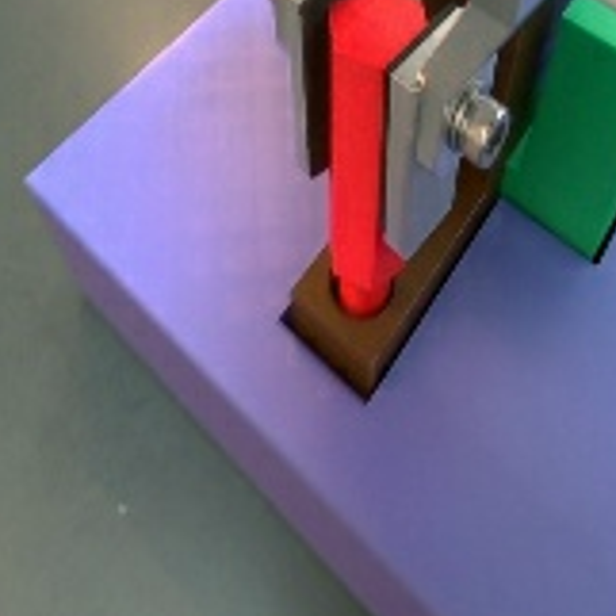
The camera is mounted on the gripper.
**Which is closer to the camera if you compare pixel (x=403, y=212) and pixel (x=40, y=277)? Format: JSON**
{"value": "pixel (x=403, y=212)"}

**What depth does the camera see pixel (x=319, y=598) at (centimetres)? Format: JSON**
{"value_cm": 19.9}

**pixel (x=281, y=132) further from lens than pixel (x=564, y=97)
Format: JSON**
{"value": true}

**Out of pixel (x=376, y=242) and pixel (x=350, y=568), which is closer in? Format: JSON**
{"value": "pixel (x=376, y=242)"}

